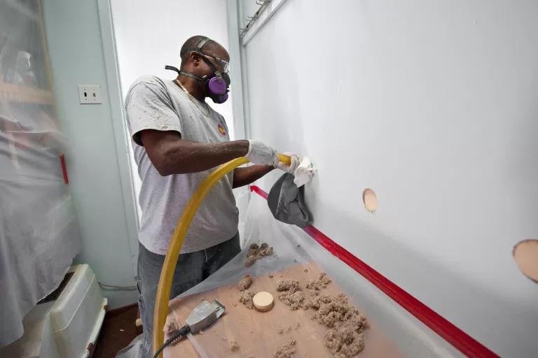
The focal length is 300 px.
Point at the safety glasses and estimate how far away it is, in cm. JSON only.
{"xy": [218, 59], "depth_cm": 113.3}
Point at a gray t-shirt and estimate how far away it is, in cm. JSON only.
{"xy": [177, 188], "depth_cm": 103.2}
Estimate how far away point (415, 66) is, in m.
0.64
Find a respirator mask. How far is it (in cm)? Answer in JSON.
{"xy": [212, 80], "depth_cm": 110.5}
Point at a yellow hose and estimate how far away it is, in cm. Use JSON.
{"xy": [178, 243], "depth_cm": 88.8}
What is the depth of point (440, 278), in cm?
65.2
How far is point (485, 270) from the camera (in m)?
0.58
